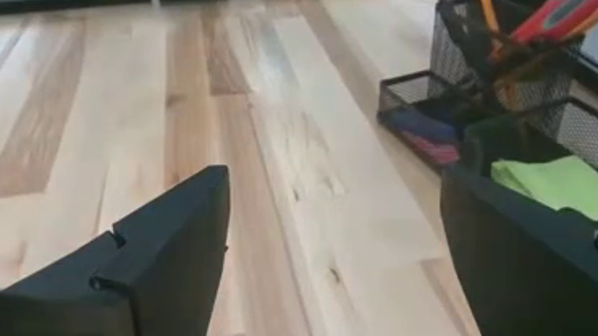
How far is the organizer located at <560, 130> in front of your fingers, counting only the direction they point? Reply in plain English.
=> 11.3 in ahead.
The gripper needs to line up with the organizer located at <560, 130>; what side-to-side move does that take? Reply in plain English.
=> That's 8.1 in right.
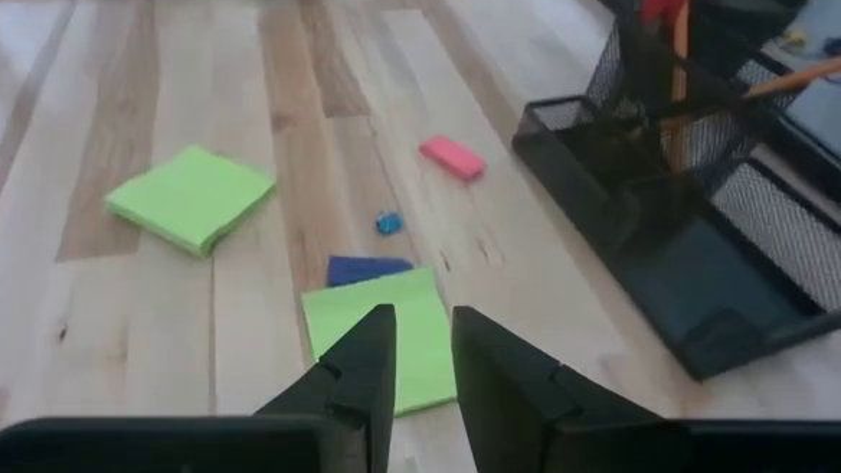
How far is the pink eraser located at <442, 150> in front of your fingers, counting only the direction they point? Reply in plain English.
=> 10.0 in ahead.
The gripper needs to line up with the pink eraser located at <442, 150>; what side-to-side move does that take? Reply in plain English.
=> That's 1.3 in right.
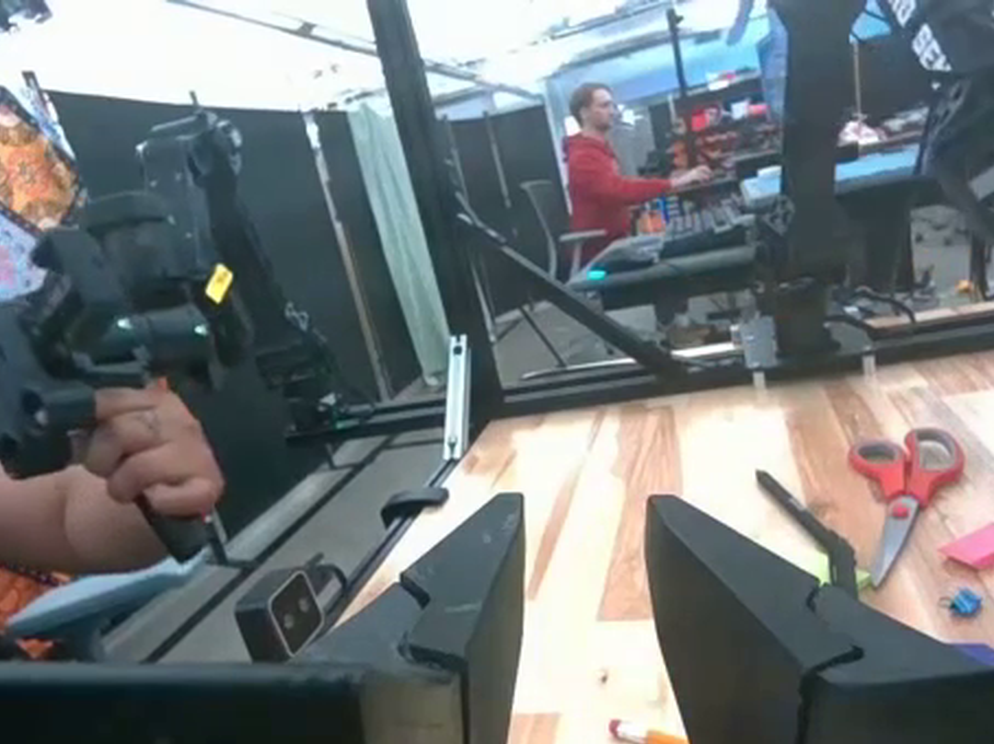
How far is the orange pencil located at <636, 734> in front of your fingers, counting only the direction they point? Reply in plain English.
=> 6.2 in ahead.
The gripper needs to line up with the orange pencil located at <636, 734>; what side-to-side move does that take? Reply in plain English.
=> That's 1.7 in right.
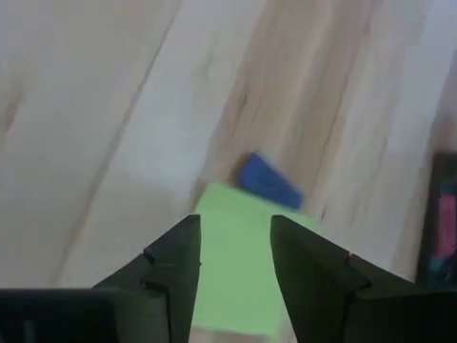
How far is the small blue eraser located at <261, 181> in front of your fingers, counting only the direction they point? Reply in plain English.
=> 2.5 in ahead.
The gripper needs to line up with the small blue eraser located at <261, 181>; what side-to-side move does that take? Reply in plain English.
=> That's 0.7 in right.
